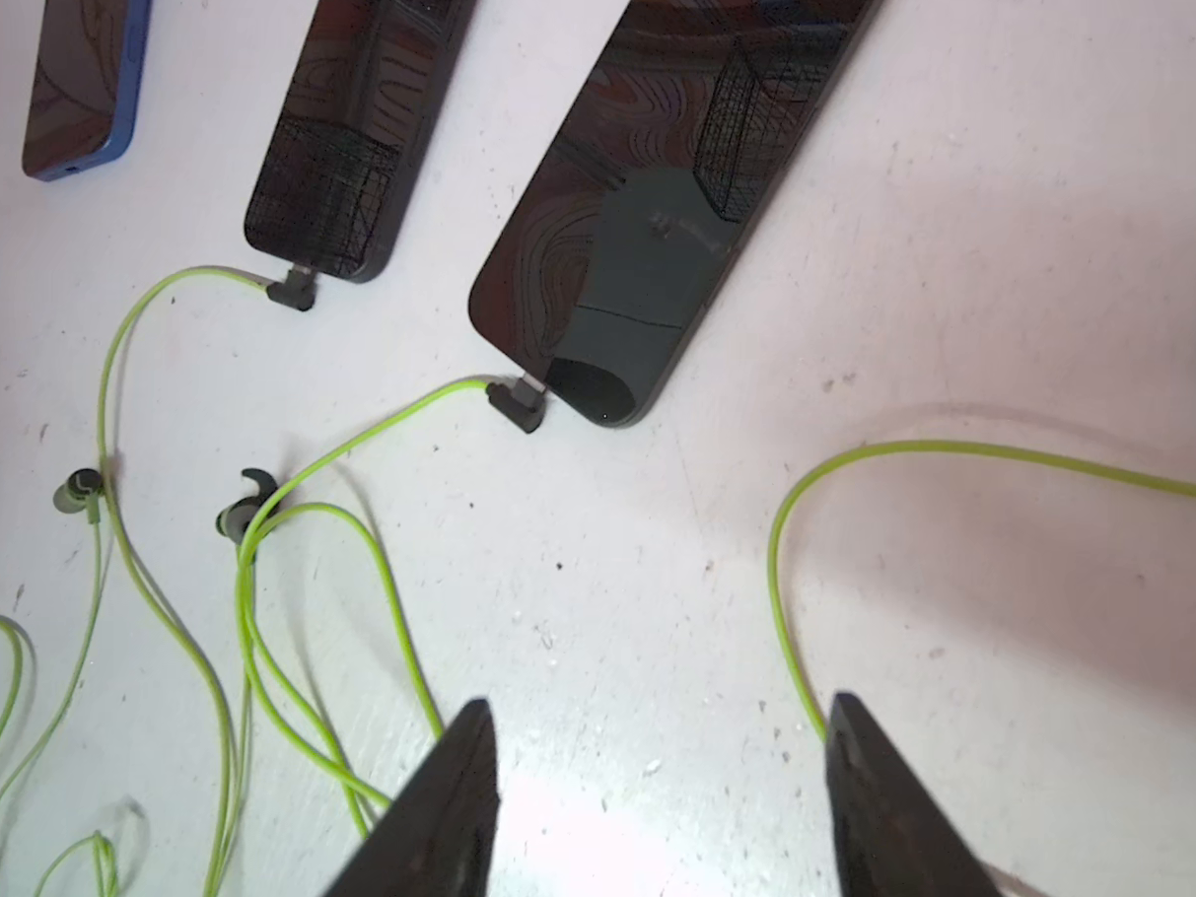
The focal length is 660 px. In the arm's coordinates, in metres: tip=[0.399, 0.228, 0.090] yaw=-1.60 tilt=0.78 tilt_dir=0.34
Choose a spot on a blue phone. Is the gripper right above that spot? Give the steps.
Blue phone: pixel (89, 67)
Where the gripper would land: (773, 651)
Error right in the image ≈ -0.321 m
Error up in the image ≈ 0.227 m
Image right, in the arm's axes = (cos(yaw), sin(yaw)) = (cos(-1.60), sin(-1.60)) = (-0.029, -1.000)
Image up, in the arm's axes = (-sin(yaw), cos(yaw)) = (1.000, -0.029)
Move = error right * image right + error up * image up = -0.321 * (-0.029, -1.000) + 0.227 * (1.000, -0.029) = (0.236, 0.314) m
New position = tip + move = (0.399, 0.228) + (0.236, 0.314) = (0.635, 0.542) m
Distance to move = sqrt(0.236^2 + 0.314^2) = 0.393 m
Lined up (within 0.02 m)? 0.393 >= 0.02, so no
